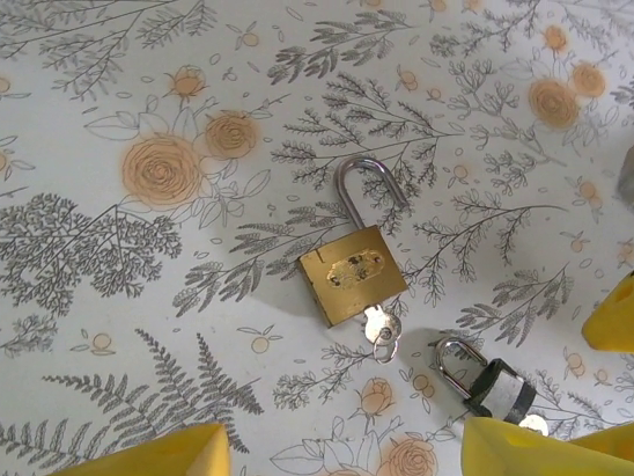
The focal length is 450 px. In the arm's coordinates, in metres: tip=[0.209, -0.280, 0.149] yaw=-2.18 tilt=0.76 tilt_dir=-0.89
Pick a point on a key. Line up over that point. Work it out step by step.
Key: at (382, 324)
Spot straight below the gripper: (275, 421)
Error right in the image ≈ 0.056 m
Error up in the image ≈ 0.049 m
Image right, in the arm's axes = (cos(yaw), sin(yaw)) = (cos(-2.18), sin(-2.18)) = (-0.572, -0.820)
Image up, in the arm's axes = (-sin(yaw), cos(yaw)) = (0.820, -0.572)
Move = error right × image right + error up × image up = 0.056 × (-0.572, -0.820) + 0.049 × (0.820, -0.572) = (0.008, -0.074) m
New position = tip + move = (0.209, -0.280) + (0.008, -0.074) = (0.217, -0.354) m
Length of the move = √(0.008² + (-0.074)²) = 0.074 m
Lined up already (within 0.02 m)? 0.074 ≥ 0.02, so no
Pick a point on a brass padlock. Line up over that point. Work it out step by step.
Brass padlock: at (353, 272)
Spot straight below the gripper: (275, 421)
Error right in the image ≈ 0.035 m
Error up in the image ≈ 0.072 m
Image right, in the arm's axes = (cos(yaw), sin(yaw)) = (cos(-2.18), sin(-2.18)) = (-0.572, -0.820)
Image up, in the arm's axes = (-sin(yaw), cos(yaw)) = (0.820, -0.572)
Move = error right × image right + error up × image up = 0.035 × (-0.572, -0.820) + 0.072 × (0.820, -0.572) = (0.039, -0.070) m
New position = tip + move = (0.209, -0.280) + (0.039, -0.070) = (0.248, -0.350) m
Length of the move = √(0.039² + (-0.070)²) = 0.080 m
Lined up already (within 0.02 m)? 0.080 ≥ 0.02, so no
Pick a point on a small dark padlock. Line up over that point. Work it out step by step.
Small dark padlock: at (500, 394)
Spot straight below the gripper: (275, 421)
Error right in the image ≈ 0.116 m
Error up in the image ≈ 0.012 m
Image right, in the arm's axes = (cos(yaw), sin(yaw)) = (cos(-2.18), sin(-2.18)) = (-0.572, -0.820)
Image up, in the arm's axes = (-sin(yaw), cos(yaw)) = (0.820, -0.572)
Move = error right × image right + error up × image up = 0.116 × (-0.572, -0.820) + 0.012 × (0.820, -0.572) = (-0.057, -0.102) m
New position = tip + move = (0.209, -0.280) + (-0.057, -0.102) = (0.152, -0.382) m
Length of the move = √((-0.057)² + (-0.102)²) = 0.117 m
Lined up already (within 0.02 m)? 0.117 ≥ 0.02, so no
